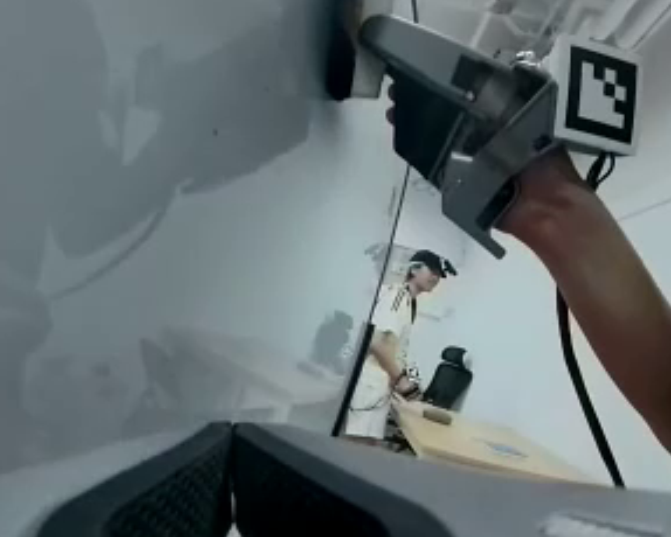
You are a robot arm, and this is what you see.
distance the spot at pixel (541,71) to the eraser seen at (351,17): 4.9 inches
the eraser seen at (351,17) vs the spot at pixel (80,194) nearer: The spot at pixel (80,194)
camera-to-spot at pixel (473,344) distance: 158.3 inches
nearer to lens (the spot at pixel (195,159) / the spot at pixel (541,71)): The spot at pixel (195,159)
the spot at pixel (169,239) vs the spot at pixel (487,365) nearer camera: The spot at pixel (169,239)
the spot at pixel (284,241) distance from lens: 10.1 inches
